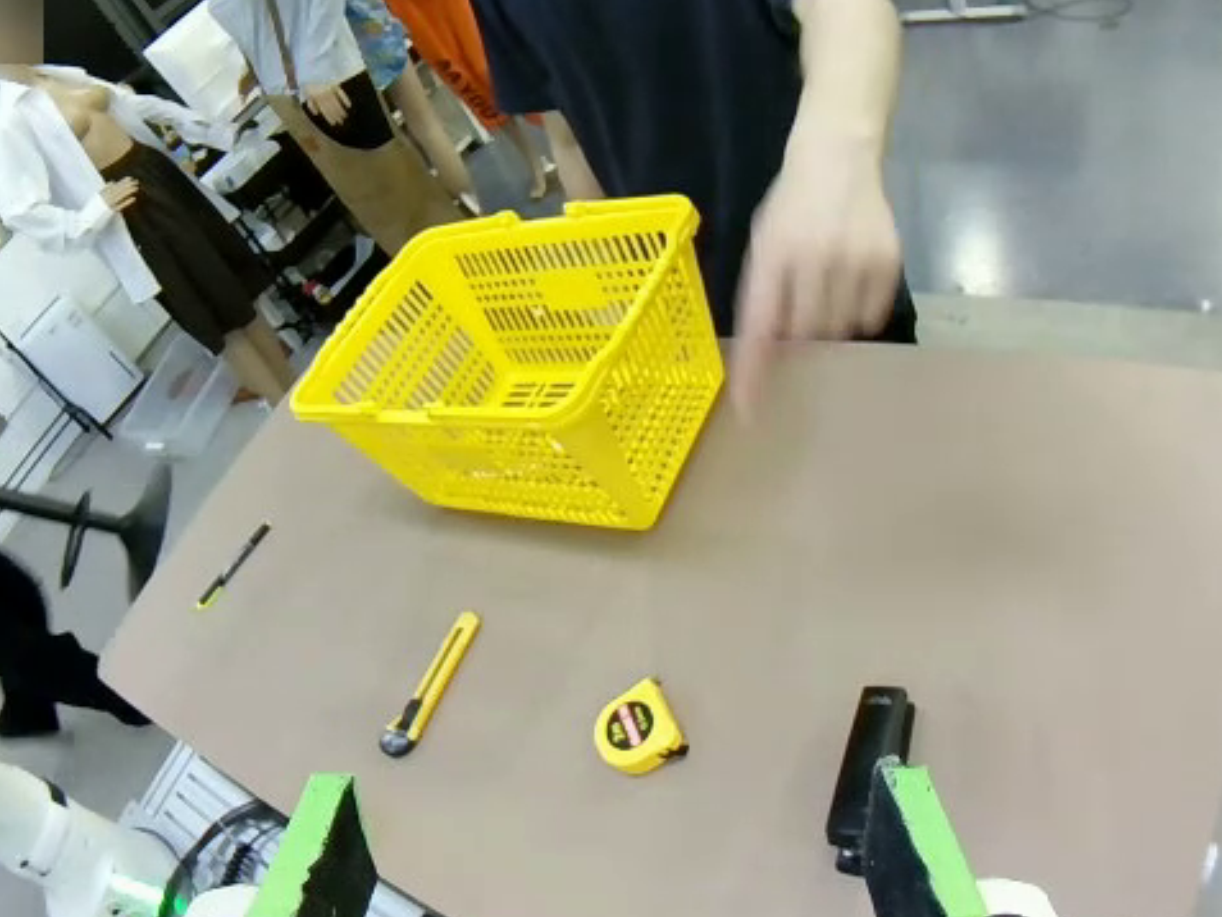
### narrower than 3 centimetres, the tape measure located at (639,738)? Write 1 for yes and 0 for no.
0

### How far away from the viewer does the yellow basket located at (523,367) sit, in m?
I'd estimate 1.01 metres.

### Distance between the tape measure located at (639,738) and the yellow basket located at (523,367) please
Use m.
It comes to 0.49 metres.

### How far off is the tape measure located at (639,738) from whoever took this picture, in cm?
It's about 65 centimetres away.

